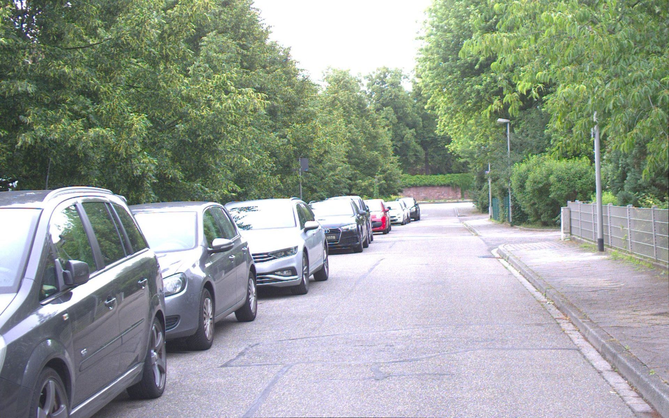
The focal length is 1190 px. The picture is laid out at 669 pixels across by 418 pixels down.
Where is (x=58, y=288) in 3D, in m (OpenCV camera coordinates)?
(-1.58, 0.48, 6.91)

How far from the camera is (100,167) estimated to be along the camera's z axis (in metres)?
18.3

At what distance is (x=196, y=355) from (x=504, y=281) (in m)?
9.01

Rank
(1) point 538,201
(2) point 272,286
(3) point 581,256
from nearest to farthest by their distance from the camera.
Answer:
(2) point 272,286 < (3) point 581,256 < (1) point 538,201

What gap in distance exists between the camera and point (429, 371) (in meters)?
10.0

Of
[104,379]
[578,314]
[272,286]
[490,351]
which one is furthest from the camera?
[272,286]

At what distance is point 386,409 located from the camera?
27.4 ft

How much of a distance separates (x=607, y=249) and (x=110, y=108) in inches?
461

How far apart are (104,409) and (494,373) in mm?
3750

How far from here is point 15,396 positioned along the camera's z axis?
5907 mm

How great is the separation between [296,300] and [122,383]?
9.12 meters

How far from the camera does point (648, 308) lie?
13716mm

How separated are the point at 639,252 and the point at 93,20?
10.5 m

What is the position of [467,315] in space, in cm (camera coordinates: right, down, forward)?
(161, 131, 1420)

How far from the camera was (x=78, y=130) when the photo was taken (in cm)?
1797

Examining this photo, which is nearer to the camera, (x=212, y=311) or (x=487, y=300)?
(x=212, y=311)

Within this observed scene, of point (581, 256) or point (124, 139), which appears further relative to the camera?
point (581, 256)

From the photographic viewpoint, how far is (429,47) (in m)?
54.9

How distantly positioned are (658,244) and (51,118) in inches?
397

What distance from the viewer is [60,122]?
59.8ft

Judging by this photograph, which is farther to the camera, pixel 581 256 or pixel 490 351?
pixel 581 256

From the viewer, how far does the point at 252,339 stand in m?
12.5

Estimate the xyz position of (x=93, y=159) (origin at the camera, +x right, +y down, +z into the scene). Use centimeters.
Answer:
(-367, -69, 1841)
